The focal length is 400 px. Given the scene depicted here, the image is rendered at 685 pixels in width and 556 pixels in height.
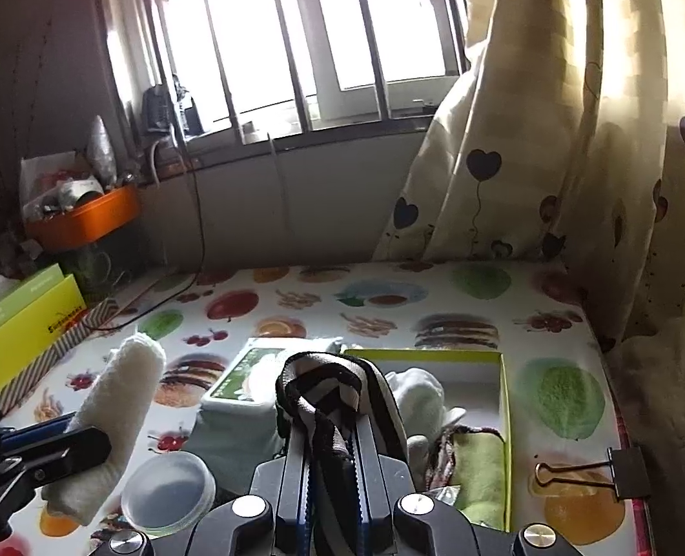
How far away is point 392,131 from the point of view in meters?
0.609

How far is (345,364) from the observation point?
0.120 meters

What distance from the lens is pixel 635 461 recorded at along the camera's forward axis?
0.223 metres

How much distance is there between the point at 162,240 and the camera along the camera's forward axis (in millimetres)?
820

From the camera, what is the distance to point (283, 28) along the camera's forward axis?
581mm

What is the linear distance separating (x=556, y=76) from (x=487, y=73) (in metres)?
0.094

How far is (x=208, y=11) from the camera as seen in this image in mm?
591

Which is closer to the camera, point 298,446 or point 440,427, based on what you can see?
point 298,446

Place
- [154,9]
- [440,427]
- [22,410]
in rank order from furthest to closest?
[154,9], [22,410], [440,427]

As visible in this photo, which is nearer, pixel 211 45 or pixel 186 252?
pixel 211 45

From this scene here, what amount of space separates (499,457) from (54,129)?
1082 mm

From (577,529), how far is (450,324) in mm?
281

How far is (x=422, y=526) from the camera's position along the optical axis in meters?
0.066

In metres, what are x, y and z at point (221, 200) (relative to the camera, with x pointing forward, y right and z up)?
(0.748, -0.235, 0.157)

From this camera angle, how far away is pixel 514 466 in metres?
0.256

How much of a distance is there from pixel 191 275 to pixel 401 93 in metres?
0.527

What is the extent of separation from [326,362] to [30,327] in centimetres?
70.4

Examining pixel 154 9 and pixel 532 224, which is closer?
pixel 532 224

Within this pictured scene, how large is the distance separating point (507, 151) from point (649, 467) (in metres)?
0.447

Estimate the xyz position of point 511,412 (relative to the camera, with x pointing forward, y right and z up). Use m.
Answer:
(0.308, 0.148, -0.113)

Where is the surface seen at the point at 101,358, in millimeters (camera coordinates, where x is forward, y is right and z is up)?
(511, -364, -113)

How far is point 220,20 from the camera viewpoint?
617 millimetres

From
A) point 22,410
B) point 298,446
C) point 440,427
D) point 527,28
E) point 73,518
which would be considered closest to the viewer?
point 298,446
